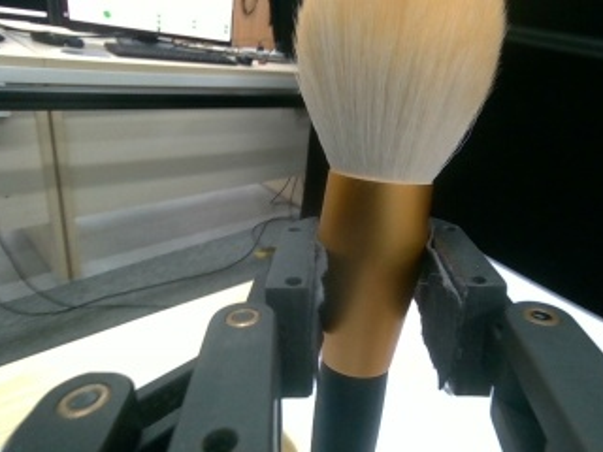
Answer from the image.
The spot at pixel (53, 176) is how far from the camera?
50.1 in
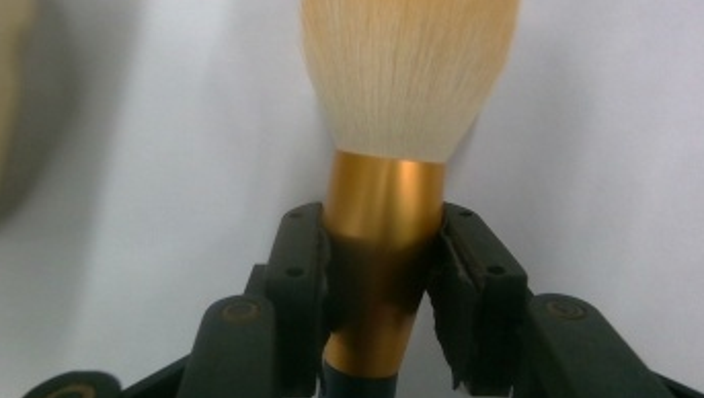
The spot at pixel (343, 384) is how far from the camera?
3.4 in
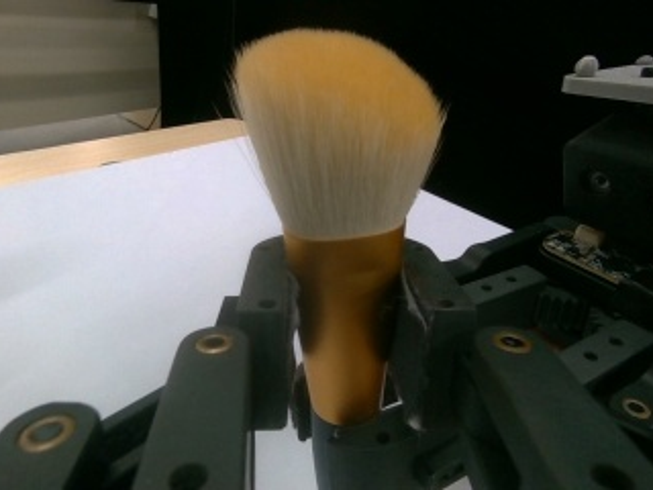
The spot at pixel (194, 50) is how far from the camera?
50.0 in
